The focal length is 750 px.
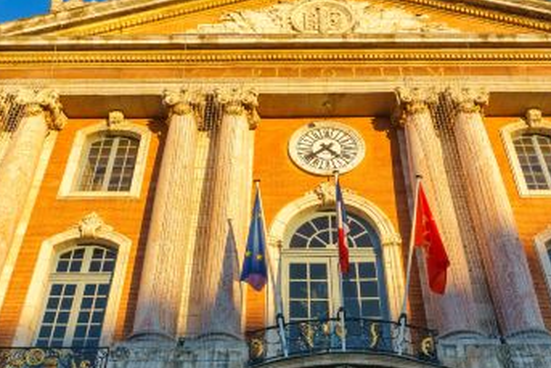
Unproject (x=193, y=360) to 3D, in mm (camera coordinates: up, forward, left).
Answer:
(-3017, 12954, 1389)

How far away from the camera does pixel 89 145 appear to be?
748 inches

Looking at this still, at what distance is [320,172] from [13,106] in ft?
24.5

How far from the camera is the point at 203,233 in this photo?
1585cm

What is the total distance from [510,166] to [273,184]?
5.57 metres

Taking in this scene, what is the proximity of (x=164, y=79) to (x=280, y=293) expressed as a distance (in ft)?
23.3

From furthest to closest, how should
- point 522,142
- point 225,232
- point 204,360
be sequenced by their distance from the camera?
point 522,142 > point 225,232 > point 204,360

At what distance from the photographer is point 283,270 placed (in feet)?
51.8

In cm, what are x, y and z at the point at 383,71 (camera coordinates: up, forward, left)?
(283, 1883, -271)

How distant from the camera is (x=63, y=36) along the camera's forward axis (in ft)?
64.6

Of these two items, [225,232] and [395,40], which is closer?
[225,232]

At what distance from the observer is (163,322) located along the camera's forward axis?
13.8 metres

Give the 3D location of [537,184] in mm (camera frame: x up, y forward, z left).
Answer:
(3, 17242, -6131)

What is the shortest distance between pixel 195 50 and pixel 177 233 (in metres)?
5.88

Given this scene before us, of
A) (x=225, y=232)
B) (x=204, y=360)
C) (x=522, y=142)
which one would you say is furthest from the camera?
(x=522, y=142)

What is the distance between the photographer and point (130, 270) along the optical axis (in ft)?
51.4

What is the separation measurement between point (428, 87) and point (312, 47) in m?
3.12

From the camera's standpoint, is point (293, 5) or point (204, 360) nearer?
point (204, 360)

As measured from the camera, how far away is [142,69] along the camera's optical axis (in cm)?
1922

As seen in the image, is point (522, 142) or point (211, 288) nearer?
point (211, 288)

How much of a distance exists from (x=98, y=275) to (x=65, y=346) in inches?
86.9

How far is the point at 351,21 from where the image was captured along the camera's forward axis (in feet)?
65.8

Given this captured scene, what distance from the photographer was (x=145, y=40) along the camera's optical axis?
19.2 meters
